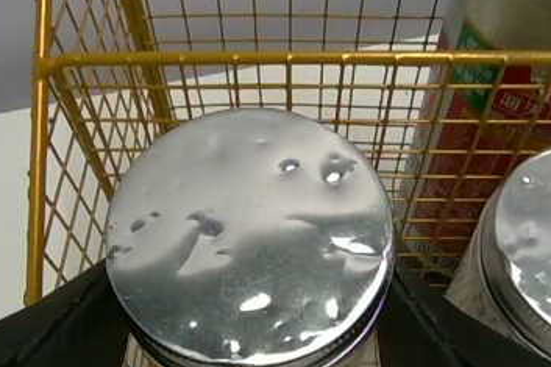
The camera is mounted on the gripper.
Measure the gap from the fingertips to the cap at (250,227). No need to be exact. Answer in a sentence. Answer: The gap between the jaw tips and the cap at (250,227) is about 4 centimeters.
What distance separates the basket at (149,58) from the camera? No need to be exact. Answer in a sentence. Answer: From the lens, the basket is about 15 centimeters away.
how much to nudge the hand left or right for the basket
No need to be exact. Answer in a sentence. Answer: The lateral move that lines the hand up with the basket is 3 centimeters left.
